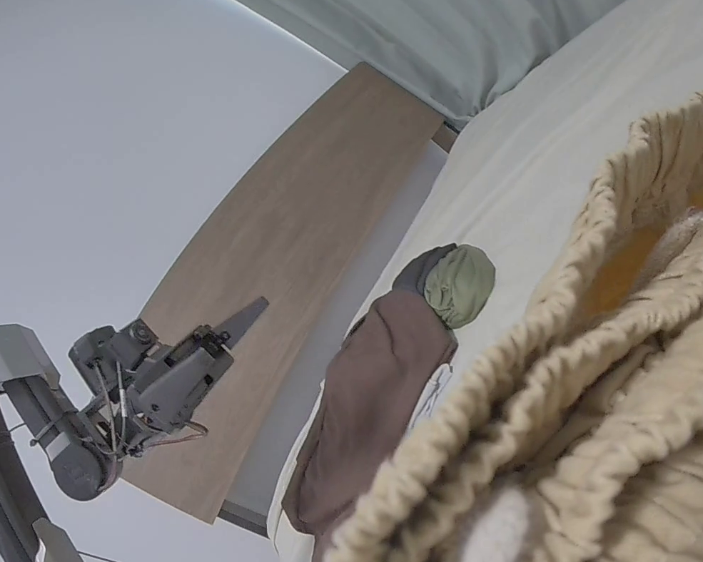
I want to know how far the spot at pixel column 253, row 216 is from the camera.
approx. 1.051 m
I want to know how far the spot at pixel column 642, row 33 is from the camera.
approx. 0.470 m
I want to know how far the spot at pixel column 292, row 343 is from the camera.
approx. 0.961 m
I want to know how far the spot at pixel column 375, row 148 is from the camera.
approx. 1.236 m
